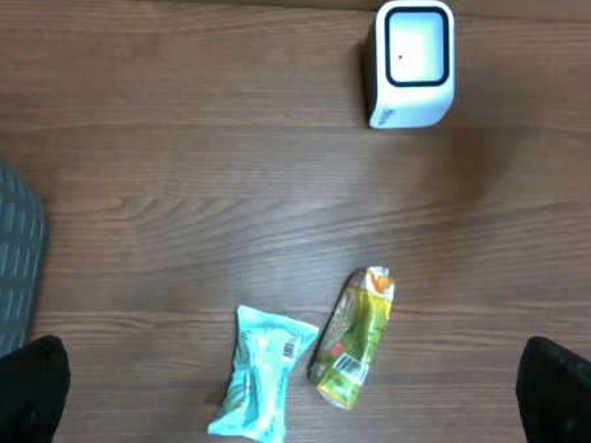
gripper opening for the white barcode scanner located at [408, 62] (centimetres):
10
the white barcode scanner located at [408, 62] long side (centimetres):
14
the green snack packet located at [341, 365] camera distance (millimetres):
406
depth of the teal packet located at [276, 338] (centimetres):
43
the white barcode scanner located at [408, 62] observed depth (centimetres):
47
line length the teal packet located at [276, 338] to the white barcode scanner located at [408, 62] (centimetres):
33
